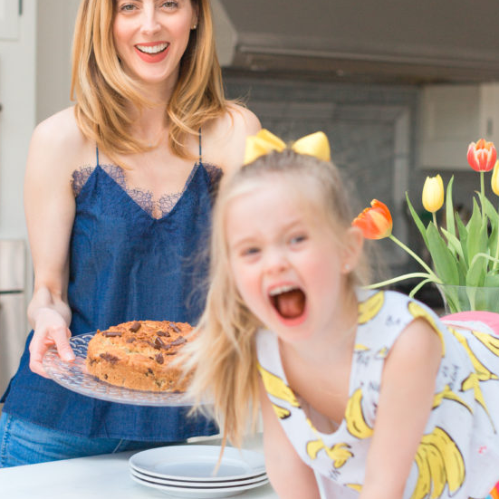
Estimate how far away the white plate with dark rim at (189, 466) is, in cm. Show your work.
Edge pixels: (129, 466), (265, 466)
Physical size ≈ 15.3 cm
Size in the image = 265 - 129 = 136 px
Focal length ≈ 1010 px
Depth = focal length · physical size / size in the image = 1010 · 15.3 / 136 = 113.6 cm
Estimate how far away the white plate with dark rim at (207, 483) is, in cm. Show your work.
Edge pixels: (134, 479), (267, 482)
Physical size ≈ 13.8 cm
Size in the image = √((267 - 134)² + (482 - 479)²) = 133 px
Depth = focal length · physical size / size in the image = 1010 · 13.8 / 133 = 104.8 cm
